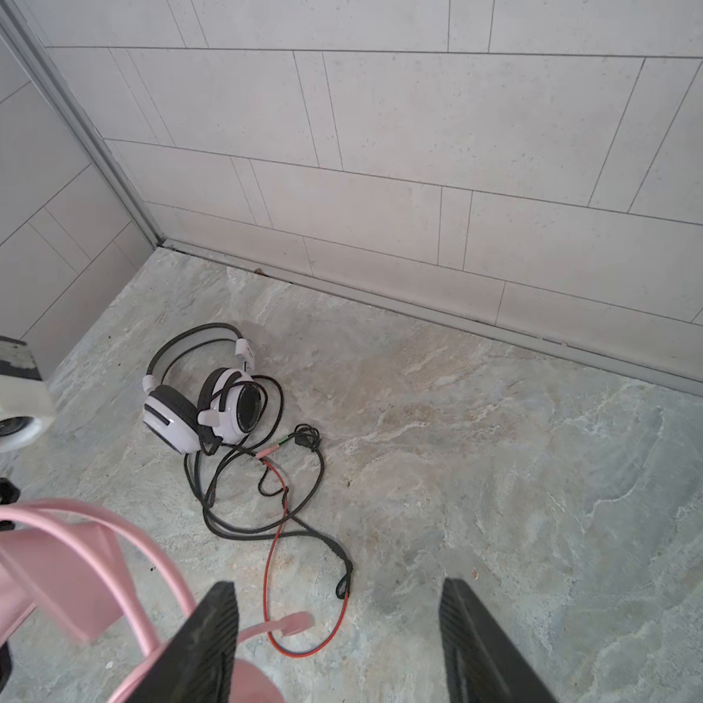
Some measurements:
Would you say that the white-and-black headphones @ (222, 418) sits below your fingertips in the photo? No.
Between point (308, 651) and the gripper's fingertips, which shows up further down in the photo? Point (308, 651) is further down in the photo.
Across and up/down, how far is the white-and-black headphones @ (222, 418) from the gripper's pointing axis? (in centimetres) You'd move 14 centimetres left and 19 centimetres down.
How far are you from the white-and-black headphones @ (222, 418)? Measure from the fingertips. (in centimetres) The white-and-black headphones @ (222, 418) is 44 centimetres away.
